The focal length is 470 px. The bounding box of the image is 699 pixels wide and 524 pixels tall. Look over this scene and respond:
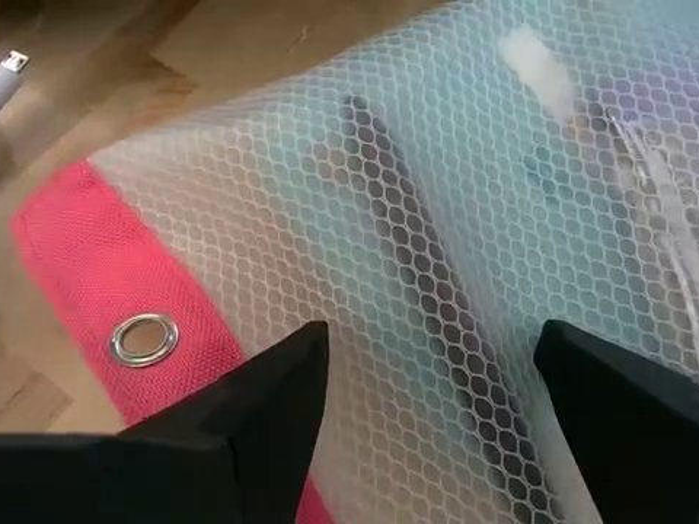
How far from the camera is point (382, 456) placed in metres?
0.110

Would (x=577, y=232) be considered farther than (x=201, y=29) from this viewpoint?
No

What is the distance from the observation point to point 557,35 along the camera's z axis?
13.5 centimetres

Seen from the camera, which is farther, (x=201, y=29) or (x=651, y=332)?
(x=201, y=29)

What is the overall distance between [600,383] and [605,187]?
0.068 m

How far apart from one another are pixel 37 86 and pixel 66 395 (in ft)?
0.373

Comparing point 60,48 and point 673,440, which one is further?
point 60,48

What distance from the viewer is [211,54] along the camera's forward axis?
18.1cm

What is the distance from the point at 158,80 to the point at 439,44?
10.4 centimetres

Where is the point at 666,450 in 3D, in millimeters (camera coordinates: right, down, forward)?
(44, 26, 61)

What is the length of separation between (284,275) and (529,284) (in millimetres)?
63

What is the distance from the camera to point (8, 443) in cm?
3.7

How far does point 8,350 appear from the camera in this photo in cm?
14.3

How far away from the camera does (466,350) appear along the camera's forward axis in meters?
0.113

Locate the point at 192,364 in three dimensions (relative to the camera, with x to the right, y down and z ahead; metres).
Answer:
(-0.038, 0.025, 0.119)

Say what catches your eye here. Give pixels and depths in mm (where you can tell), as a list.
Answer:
- mesh [498,219]
- metal eyelet [144,338]: 123 mm

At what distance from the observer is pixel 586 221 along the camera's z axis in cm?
12.0

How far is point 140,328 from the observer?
0.406 feet
